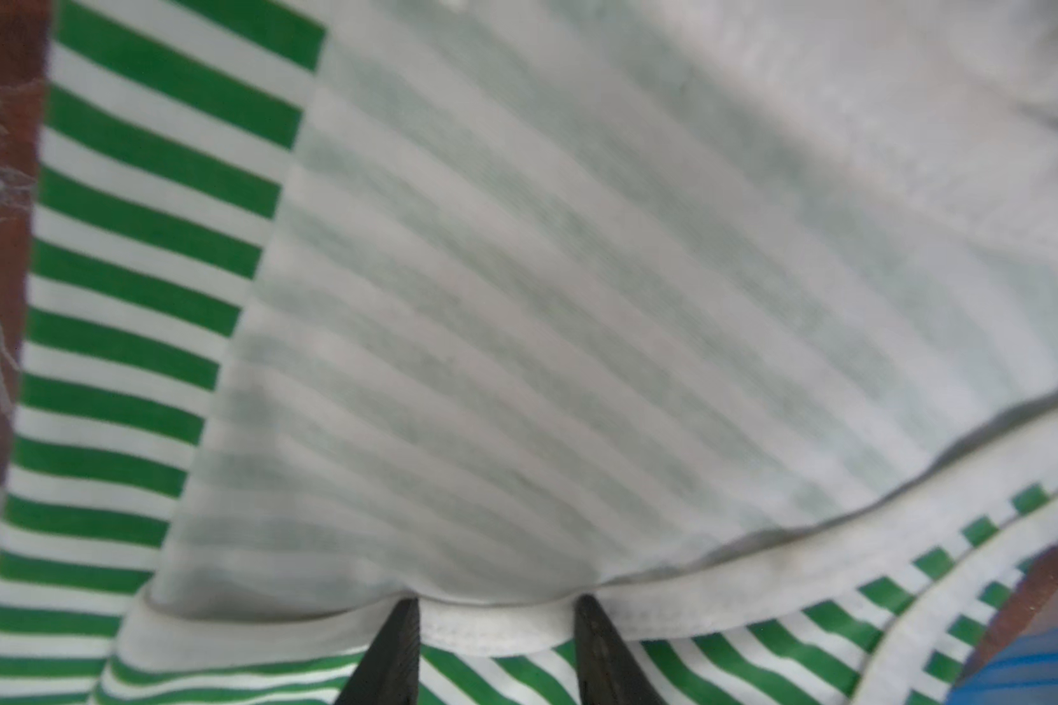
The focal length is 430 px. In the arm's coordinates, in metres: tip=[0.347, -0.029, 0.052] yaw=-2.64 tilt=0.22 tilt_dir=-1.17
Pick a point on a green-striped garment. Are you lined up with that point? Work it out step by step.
Green-striped garment: pixel (493, 327)
Spot straight below the gripper: (496, 605)
Gap right in the image ≈ -0.001 m
Gap up in the image ≈ 0.061 m
Image right, in the arm's axes = (cos(yaw), sin(yaw)) = (cos(-2.64), sin(-2.64)) = (-0.877, -0.481)
Image up, in the arm's axes = (-sin(yaw), cos(yaw)) = (0.481, -0.877)
Move = gap right · image right + gap up · image up = -0.001 · (-0.877, -0.481) + 0.061 · (0.481, -0.877) = (0.030, -0.053) m
Target = tip + move = (0.347, -0.029) + (0.030, -0.053) = (0.377, -0.082) m
Distance to move = √(0.030² + (-0.053)²) = 0.061 m
Lined up (within 0.02 m)? 0.061 ≥ 0.02, so no
